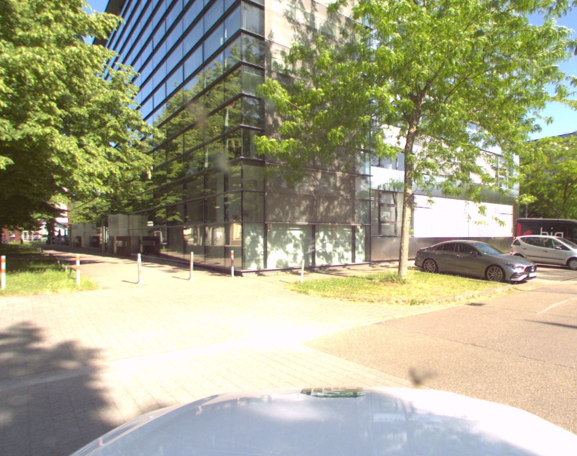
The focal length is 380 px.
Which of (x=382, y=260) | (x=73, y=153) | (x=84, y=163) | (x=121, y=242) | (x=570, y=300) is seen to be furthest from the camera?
(x=121, y=242)

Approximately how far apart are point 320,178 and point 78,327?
33.4ft

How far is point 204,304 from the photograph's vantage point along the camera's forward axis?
8818 mm

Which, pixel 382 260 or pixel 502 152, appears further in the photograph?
pixel 382 260

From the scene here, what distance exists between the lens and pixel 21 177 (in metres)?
13.7

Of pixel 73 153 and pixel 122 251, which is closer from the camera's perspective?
pixel 73 153

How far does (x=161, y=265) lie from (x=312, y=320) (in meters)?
12.2

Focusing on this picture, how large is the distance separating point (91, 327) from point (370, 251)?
1235 cm

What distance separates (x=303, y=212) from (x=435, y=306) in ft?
22.9

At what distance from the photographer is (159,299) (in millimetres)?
9250

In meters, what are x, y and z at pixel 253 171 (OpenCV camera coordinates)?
(-1.30, -2.20, 15.36)

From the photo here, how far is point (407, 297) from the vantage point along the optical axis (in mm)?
9250

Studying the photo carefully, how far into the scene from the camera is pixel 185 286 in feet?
36.6

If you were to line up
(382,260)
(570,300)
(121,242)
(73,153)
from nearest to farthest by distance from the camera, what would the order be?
(570,300) → (73,153) → (382,260) → (121,242)

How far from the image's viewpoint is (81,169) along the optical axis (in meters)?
11.9

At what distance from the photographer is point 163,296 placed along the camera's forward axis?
9644 millimetres

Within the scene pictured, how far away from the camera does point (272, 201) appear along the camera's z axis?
13.9 m

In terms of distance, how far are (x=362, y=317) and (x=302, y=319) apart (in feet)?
4.23

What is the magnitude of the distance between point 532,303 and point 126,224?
2572 centimetres

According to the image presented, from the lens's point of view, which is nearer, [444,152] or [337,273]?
[444,152]

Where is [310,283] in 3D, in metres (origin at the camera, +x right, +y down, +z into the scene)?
(0.71, 1.61, 11.11)

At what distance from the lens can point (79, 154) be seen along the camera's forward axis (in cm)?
1139

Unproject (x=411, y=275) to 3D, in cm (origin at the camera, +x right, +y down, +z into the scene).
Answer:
(447, 169, 1317)
